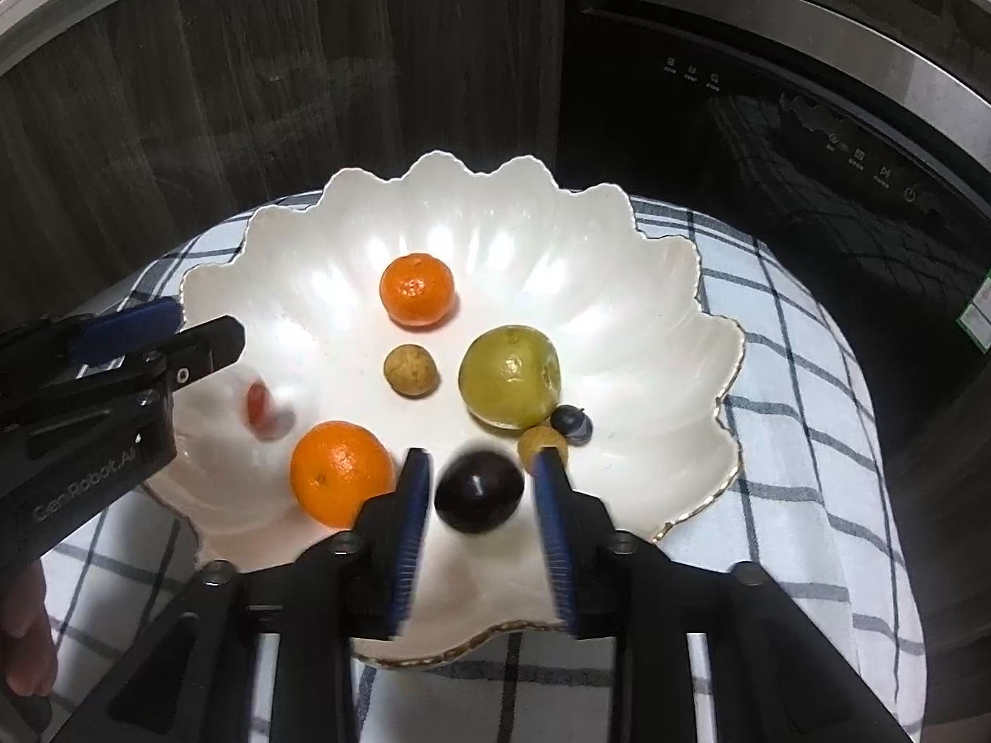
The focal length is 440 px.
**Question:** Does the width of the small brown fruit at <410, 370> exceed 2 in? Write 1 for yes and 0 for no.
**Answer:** 0

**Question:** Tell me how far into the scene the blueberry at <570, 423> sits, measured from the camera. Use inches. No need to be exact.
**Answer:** I'd say 8 in.

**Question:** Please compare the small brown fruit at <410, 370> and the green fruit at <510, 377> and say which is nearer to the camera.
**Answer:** The green fruit is in front.

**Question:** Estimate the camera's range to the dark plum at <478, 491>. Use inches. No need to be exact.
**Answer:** Approximately 4 in.

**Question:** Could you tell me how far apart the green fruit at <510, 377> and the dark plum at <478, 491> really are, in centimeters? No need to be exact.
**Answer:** Close to 8 cm.

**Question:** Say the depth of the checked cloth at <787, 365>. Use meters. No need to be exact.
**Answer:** About 0.23 m.

